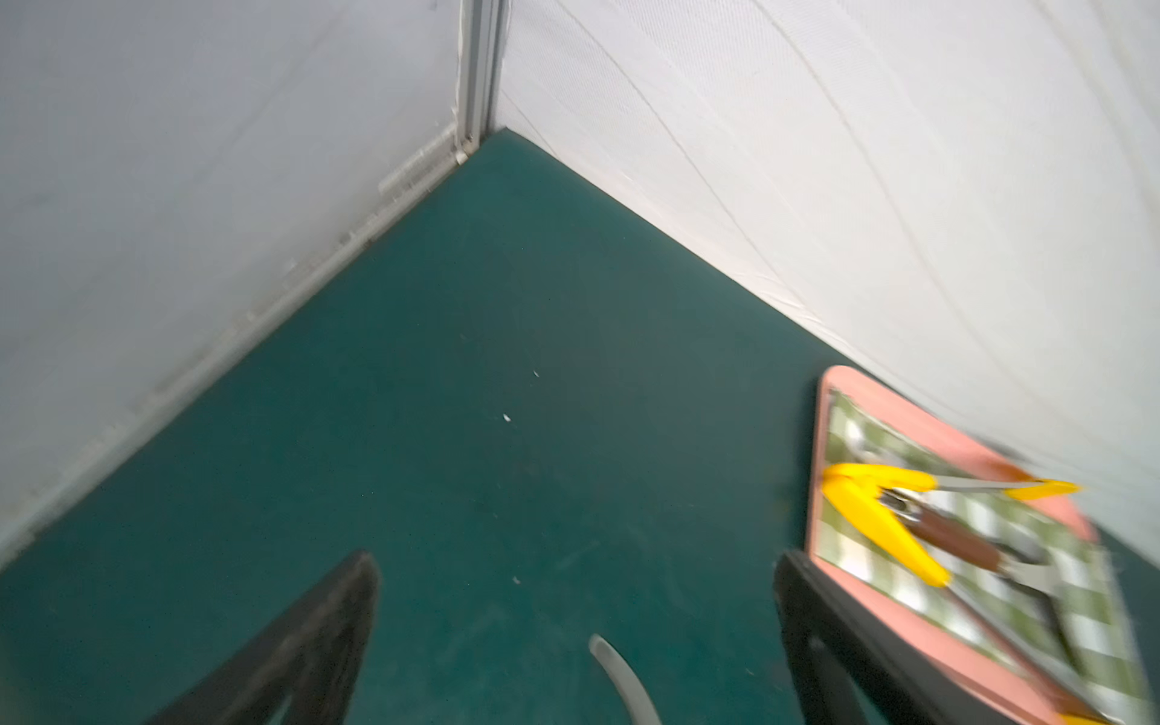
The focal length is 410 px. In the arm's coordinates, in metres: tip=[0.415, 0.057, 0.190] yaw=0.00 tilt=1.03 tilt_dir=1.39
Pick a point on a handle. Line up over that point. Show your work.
Handle: pixel (932, 527)
Where the gripper would land: (490, 599)
Error right in the picture ~ 0.330 m
Error up in the picture ~ 0.046 m
Picture right, in the arm's axes = (cos(yaw), sin(yaw)) = (cos(0.00), sin(0.00)) = (1.000, 0.000)
Picture up, in the arm's axes = (-sin(yaw), cos(yaw)) = (0.000, 1.000)
Move = error right * picture right + error up * picture up = 0.330 * (1.000, 0.000) + 0.046 * (0.000, 1.000) = (0.330, 0.046) m
Target = tip + move = (0.415, 0.057) + (0.330, 0.046) = (0.745, 0.103) m
Length of the move = sqrt(0.330**2 + 0.046**2) = 0.333 m
Lined up to begin with (within 0.02 m)? 0.333 >= 0.02, so no
